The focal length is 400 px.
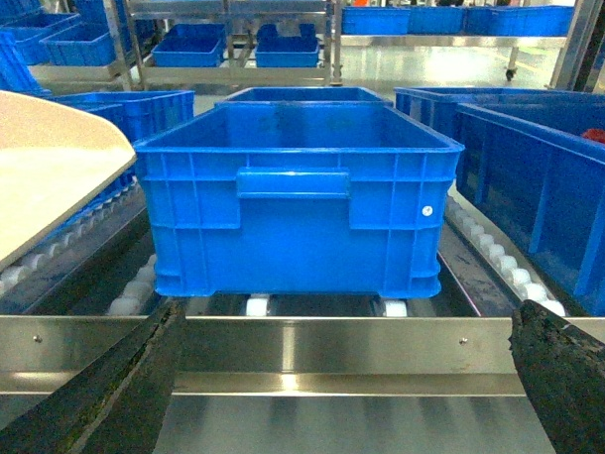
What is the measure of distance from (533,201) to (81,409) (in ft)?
1.846

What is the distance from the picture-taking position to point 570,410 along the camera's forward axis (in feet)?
0.252

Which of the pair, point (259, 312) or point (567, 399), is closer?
point (567, 399)

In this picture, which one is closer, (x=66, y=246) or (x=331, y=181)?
(x=331, y=181)

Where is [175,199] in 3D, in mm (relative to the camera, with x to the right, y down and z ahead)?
(-125, -26, 391)

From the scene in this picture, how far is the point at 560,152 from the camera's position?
17.48 inches

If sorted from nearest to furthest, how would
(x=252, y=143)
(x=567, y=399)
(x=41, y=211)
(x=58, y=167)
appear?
(x=567, y=399), (x=41, y=211), (x=58, y=167), (x=252, y=143)

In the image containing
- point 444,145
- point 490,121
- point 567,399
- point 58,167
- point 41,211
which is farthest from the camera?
point 490,121

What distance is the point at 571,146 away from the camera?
1.400 ft

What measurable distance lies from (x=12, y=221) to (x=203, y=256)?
0.174m

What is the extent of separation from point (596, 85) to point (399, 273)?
87.9 centimetres

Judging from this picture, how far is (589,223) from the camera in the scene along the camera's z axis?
0.395m

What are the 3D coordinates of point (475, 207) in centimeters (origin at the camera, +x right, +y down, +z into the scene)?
(33.5, -3.7, 76.1)

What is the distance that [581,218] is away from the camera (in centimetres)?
40.5

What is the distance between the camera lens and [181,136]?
1.671 ft

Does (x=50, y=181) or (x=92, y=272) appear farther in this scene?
(x=92, y=272)

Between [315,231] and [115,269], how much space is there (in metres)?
0.307

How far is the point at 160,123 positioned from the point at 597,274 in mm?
876

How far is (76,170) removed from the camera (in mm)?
328

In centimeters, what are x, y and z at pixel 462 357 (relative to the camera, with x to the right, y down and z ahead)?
(15.8, 12.9, 38.4)

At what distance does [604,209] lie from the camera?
37.0cm

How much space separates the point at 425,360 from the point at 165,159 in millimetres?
317

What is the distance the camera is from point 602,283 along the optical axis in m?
0.391
